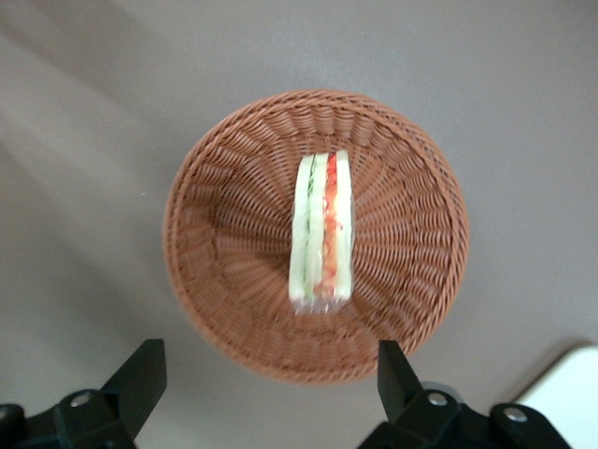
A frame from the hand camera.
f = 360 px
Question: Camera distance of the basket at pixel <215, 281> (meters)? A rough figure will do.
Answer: 0.39 m, roughly.

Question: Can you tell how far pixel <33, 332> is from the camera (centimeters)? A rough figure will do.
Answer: I'd say 44 cm.

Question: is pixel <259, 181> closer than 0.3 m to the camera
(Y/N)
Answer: N

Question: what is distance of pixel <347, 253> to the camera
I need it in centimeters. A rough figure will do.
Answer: Somewhere near 29 cm.

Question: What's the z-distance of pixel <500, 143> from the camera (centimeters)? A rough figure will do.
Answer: Pixel <500, 143> sits about 37 cm away.

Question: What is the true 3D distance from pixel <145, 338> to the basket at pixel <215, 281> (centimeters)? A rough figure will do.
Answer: About 13 cm, straight-line.

